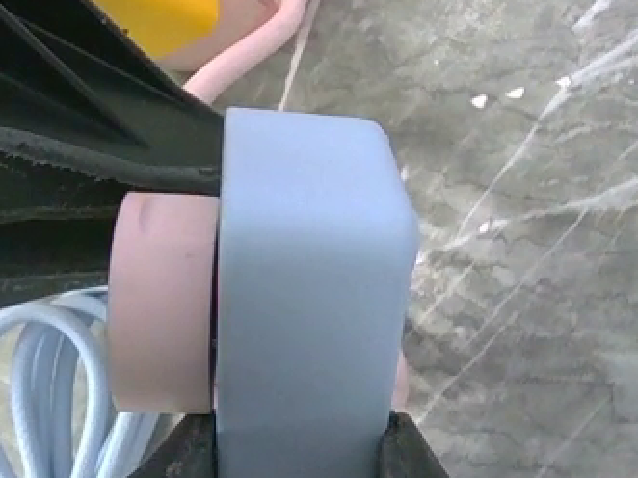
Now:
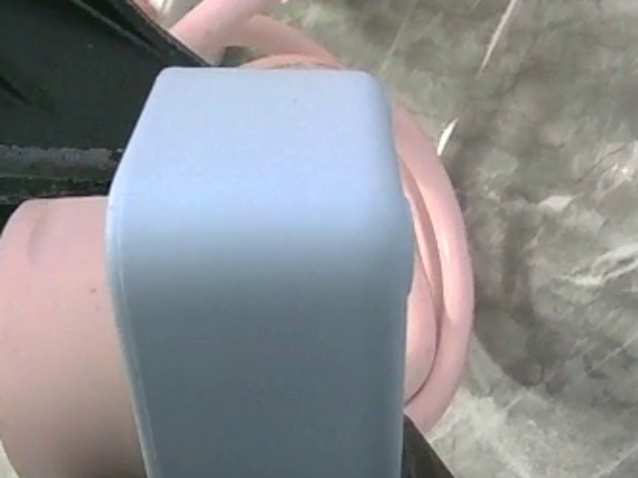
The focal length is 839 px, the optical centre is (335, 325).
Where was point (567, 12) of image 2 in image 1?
[328, 99]
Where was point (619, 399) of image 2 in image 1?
[419, 366]
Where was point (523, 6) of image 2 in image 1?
[294, 97]
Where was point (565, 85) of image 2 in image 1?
hidden
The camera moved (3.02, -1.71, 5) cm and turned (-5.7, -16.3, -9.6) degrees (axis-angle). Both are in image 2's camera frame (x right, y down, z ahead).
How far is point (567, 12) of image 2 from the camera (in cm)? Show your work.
In image 1: (328, 99)
Lens distortion: small
Corrected for the turn = (328, 99) rotated by (5.7, 16.3, 9.6) degrees = (625, 17)
Parallax in x = 625 − 567 = 58 px
Pixels from centre = 625 − 335 = 290 px
Depth = (focal length × move right − pixels from centre × move ahead) / parallax = (839 × 3.02 − 290 × 5) / 58 = (2533.78 − 1450) / 58 = 1083.78 / 58 = 18.7 cm
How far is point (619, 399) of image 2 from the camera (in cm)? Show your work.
In image 1: (419, 366)
Lens distortion: small
Corrected for the turn = (419, 366) rotated by (5.7, 16.3, 9.6) degrees = (671, 318)
Parallax in y = 318 − 399 = -81 px
Pixels from centre = 318 − 325 = -7 px
Depth = (focal length × move down − pixels from centre × move ahead) / parallax = (839 × (-1.71) − (-7) × 5) / (-81) = (-1434.69 − (-35)) / (-81) = -1399.69 / (-81) = 17.3 cm
